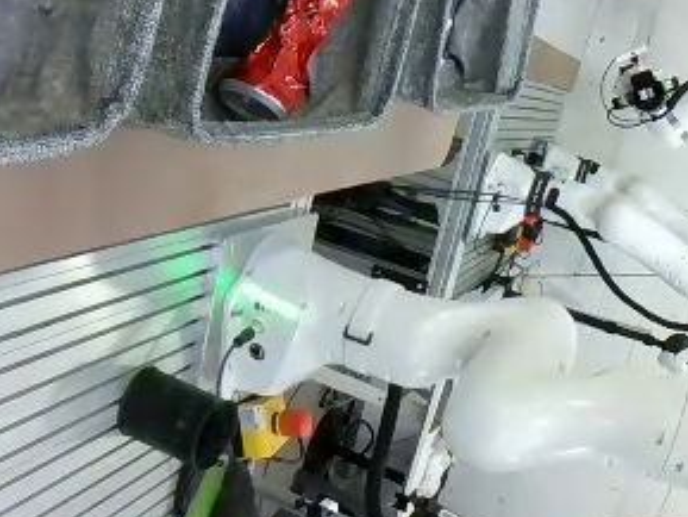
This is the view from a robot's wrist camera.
range to pixel 63,391: 78.0 centimetres
camera range to pixel 677,446: 79.9 centimetres
pixel 677,446 to pixel 391,291 straight line: 37.1 centimetres
pixel 46,41 distance to camera: 38.0 centimetres
pixel 13,91 range from camera: 38.0 centimetres
